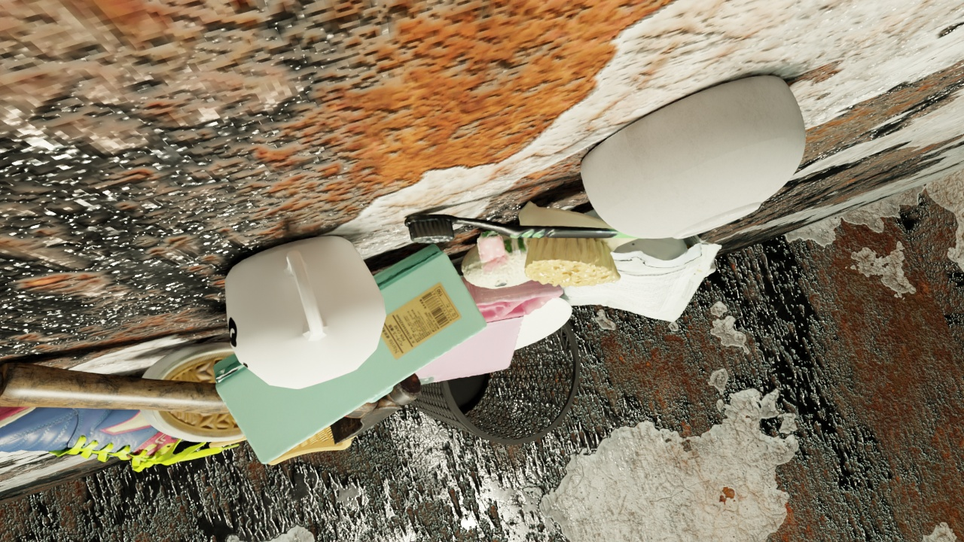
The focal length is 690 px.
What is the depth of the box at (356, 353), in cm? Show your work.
Opposite edges: (217, 393), (448, 256)
True size ~ 19.2 cm
Size in pixels = sqrt((448 - 217)**2 + (393 - 256)**2) = 269 px
Depth = focal length * true size / size in pixels = 690 * 19.2 / 269 = 49.2 cm
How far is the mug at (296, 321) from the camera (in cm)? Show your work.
Opposite edges: (226, 312), (386, 312)
True size ~ 9.1 cm
Size in pixels = 386 - 226 = 160 px
Depth = focal length * true size / size in pixels = 690 * 9.1 / 160 = 39.2 cm
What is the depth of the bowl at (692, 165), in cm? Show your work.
Opposite edges: (589, 201), (801, 113)
True size ~ 14.2 cm
Size in pixels = sqrt((801 - 589)**2 + (201 - 113)**2) = 230 px
Depth = focal length * true size / size in pixels = 690 * 14.2 / 230 = 42.6 cm
